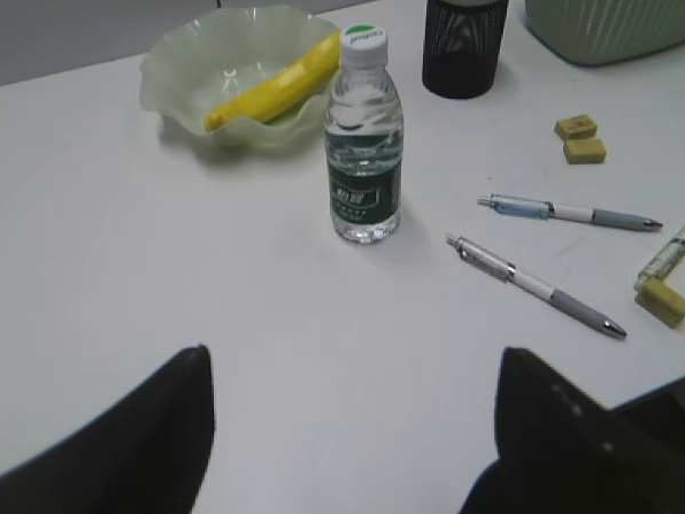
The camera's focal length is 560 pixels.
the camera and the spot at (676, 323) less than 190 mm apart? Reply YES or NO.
NO
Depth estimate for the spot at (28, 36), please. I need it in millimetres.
Roughly 601 mm
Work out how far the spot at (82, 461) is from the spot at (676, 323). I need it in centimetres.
Roughly 41.6 cm
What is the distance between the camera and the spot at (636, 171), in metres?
Roughly 0.503 m
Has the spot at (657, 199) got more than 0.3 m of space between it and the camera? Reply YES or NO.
YES
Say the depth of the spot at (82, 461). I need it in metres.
Roughly 0.077 m
